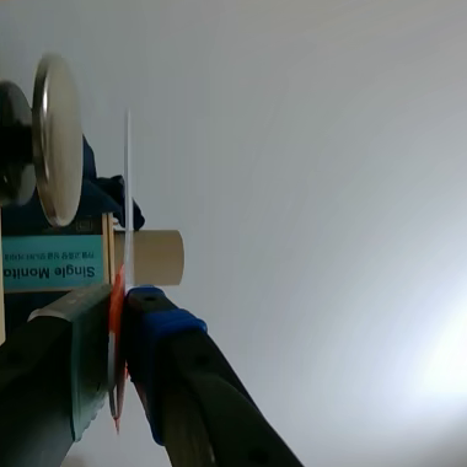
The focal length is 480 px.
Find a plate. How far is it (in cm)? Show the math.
Location: (58, 139)
Edge pixels: (57, 55), (57, 226)
Apparent size = 226 - 55 = 171 px
Physical size: about 4.7 cm
Distance = focal length * physical size / apparent size = 480 * 4.7 / 171 = 13.2 cm
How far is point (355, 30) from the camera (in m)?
0.871
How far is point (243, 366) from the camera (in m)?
1.571
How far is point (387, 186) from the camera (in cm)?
108.2
